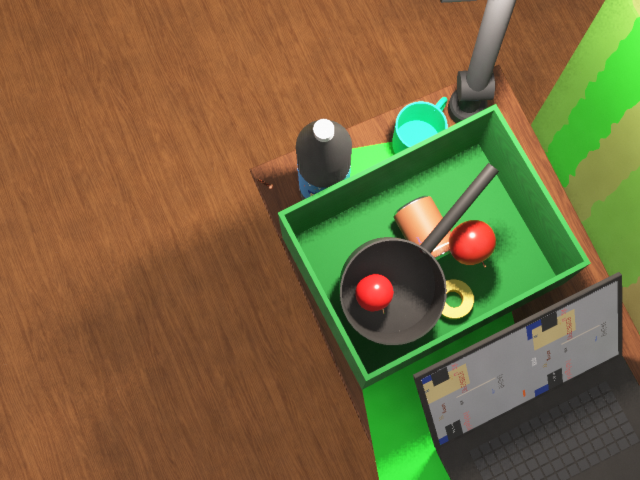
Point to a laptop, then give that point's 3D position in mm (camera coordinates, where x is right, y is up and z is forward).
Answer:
(540, 397), at (371, -265, 1609)

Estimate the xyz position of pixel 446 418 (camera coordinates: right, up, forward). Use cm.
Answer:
(20.4, -28.7, 153.7)

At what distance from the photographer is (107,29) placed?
2.540 m

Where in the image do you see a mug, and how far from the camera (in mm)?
[418,123], 1731 mm

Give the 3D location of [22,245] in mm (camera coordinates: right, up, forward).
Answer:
(-749, -14, 2405)

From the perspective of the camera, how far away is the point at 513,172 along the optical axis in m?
1.618

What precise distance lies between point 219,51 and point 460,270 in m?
1.137

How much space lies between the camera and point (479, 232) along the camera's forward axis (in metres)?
1.548

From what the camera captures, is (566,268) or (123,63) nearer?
(566,268)

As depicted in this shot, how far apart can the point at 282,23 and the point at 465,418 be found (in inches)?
53.25

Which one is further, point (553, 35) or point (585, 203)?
point (553, 35)

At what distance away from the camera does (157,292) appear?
237.5 centimetres

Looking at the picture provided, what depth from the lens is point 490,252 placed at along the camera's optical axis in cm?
156.1

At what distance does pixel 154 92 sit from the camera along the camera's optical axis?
98.33 inches

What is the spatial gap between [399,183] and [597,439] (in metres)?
0.551

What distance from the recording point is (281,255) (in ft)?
7.856

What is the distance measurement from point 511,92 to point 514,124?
0.204 feet

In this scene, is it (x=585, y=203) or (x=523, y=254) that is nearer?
(x=523, y=254)

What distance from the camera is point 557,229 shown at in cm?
154.8
